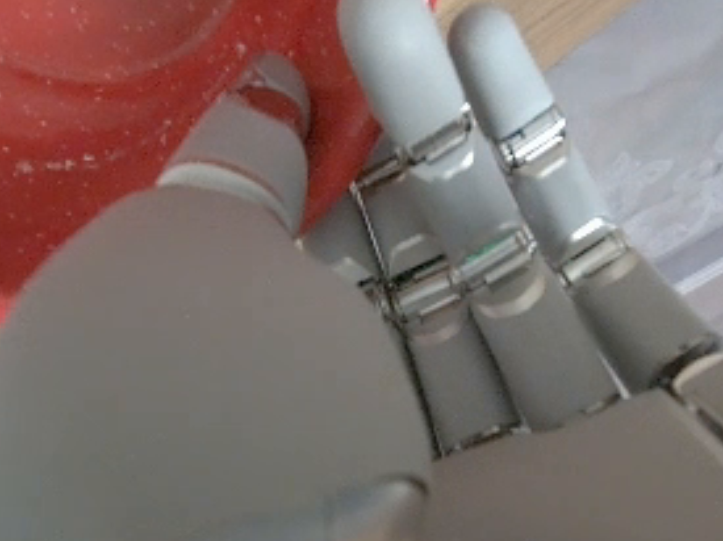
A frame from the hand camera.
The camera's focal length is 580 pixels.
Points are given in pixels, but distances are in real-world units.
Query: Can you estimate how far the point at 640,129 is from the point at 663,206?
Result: 5.9 cm
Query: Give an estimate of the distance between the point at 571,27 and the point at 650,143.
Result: 10.2 cm
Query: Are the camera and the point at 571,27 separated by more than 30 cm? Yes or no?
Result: Yes
